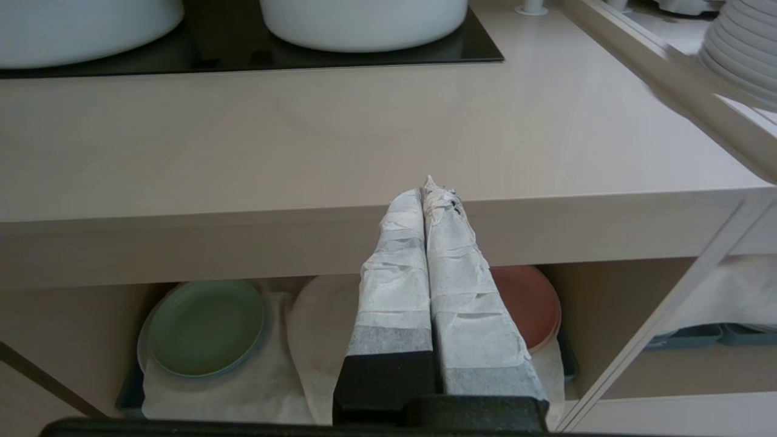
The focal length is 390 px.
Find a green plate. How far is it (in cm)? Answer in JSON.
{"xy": [209, 317], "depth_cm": 70.7}
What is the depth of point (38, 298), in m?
0.501
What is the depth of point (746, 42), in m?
0.375
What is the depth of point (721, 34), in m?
0.402
